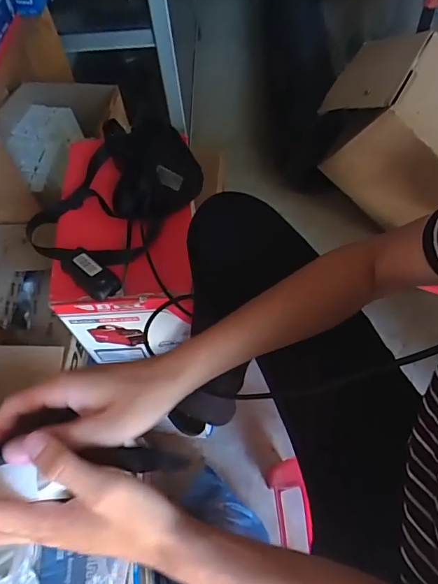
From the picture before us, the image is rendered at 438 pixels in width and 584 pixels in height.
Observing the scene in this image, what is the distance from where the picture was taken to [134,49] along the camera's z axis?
1213 millimetres

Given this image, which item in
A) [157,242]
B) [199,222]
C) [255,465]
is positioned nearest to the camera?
[199,222]

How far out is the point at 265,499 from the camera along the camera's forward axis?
1.014 metres

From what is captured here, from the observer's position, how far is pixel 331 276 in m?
0.406

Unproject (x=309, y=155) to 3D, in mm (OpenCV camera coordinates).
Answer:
(357, -540, 1652)

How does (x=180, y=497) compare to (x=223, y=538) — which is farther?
(x=180, y=497)

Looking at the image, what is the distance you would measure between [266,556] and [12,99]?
1.329m

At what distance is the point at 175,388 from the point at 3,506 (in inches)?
5.45

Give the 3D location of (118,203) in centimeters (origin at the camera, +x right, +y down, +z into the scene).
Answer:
(-17.5, -15.5, 73.0)

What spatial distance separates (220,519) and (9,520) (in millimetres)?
667

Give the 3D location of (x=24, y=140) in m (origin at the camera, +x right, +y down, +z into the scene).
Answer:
(-0.556, -0.436, 1.197)

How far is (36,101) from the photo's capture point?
124.1 cm

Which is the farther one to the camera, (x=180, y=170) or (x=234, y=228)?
(x=180, y=170)

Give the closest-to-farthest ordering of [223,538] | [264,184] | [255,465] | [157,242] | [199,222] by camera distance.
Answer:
[223,538]
[199,222]
[157,242]
[255,465]
[264,184]

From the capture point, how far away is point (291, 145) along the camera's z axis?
169.0 cm

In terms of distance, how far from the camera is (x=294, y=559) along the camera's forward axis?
0.333 metres

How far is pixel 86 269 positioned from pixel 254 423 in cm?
66.0

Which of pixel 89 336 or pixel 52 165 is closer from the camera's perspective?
pixel 89 336

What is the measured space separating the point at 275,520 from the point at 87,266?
749 millimetres

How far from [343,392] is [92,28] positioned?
117.9cm

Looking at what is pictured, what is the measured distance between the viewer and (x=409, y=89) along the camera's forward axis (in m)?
1.143

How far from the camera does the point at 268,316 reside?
381mm

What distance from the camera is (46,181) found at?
1116 mm
